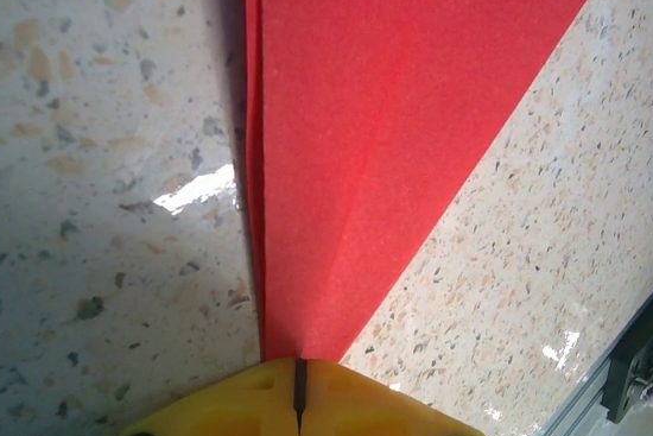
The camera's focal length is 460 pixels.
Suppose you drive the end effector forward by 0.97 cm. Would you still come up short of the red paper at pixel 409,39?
Yes.
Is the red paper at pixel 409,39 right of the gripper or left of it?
Right!
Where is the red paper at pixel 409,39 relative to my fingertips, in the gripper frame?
1.9 cm right, then 6.3 cm up, then 2.1 cm forward.
